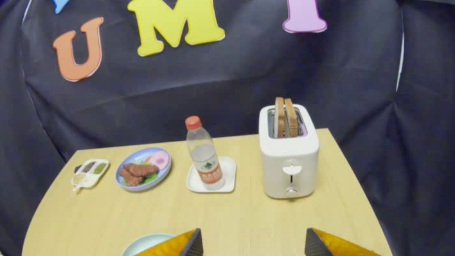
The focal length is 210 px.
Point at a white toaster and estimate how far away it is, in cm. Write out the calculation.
Location: (288, 155)
Endpoints: (261, 153), (318, 148)
Size in the image = sqrt((318 - 261)^2 + (153 - 148)^2) = 57 px
True size: about 11.2 cm
Depth = focal length * true size / size in the image = 210 * 11.2 / 57 = 41.3 cm
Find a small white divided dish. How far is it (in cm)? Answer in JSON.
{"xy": [90, 172], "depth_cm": 58.5}
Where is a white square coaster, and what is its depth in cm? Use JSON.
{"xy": [228, 175], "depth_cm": 57.0}
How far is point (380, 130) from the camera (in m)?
0.806
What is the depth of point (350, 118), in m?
0.819
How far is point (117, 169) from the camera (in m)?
0.583
